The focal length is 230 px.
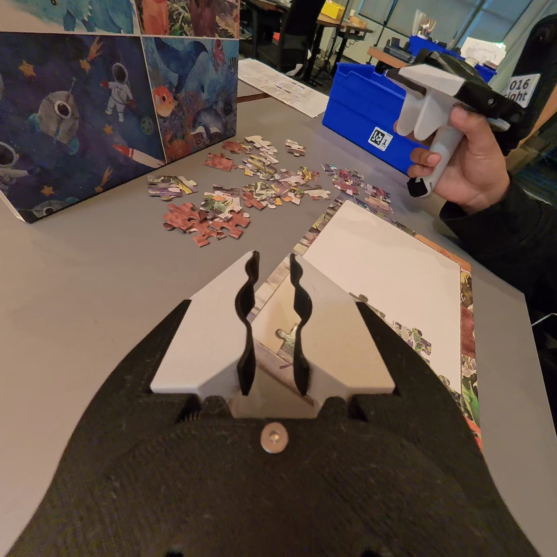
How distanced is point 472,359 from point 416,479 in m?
0.256

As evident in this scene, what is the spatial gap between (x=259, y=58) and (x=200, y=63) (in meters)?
2.093

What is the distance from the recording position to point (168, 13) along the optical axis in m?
0.213

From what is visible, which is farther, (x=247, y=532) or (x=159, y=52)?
(x=159, y=52)

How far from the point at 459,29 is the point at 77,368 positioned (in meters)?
6.567

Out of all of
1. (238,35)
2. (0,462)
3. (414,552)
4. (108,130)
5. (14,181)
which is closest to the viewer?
(414,552)

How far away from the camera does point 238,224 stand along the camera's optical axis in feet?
0.839

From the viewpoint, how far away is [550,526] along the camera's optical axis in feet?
0.533

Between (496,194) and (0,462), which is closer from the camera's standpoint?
(0,462)

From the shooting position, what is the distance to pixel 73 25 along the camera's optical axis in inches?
6.41

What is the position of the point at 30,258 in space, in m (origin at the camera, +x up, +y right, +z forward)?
(0.015, -0.183, 0.173)

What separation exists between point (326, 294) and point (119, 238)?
0.196 metres

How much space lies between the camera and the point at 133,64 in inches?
8.13

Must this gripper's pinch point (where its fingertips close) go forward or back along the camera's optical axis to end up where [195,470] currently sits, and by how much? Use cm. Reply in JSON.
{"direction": "back", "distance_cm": 10.7}

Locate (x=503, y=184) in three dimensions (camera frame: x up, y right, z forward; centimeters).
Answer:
(11.9, 28.4, 29.5)

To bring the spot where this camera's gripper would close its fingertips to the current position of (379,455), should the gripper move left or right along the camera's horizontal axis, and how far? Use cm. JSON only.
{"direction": "right", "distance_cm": 2.1}

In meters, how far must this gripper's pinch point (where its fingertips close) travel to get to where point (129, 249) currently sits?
0.138

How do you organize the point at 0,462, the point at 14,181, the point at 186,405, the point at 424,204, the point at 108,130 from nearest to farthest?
the point at 186,405, the point at 0,462, the point at 14,181, the point at 108,130, the point at 424,204

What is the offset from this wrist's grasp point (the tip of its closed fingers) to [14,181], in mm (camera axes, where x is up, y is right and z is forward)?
(56, -192, 17)

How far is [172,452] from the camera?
48 millimetres

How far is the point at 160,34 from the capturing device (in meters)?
0.215

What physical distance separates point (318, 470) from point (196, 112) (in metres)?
0.362

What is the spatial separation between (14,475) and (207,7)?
401mm

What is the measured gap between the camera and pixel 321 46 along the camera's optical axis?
3.965 metres

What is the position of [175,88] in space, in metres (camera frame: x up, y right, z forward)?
(0.204, -0.110, 0.251)

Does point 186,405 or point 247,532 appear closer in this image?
point 247,532

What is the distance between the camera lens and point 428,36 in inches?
71.61
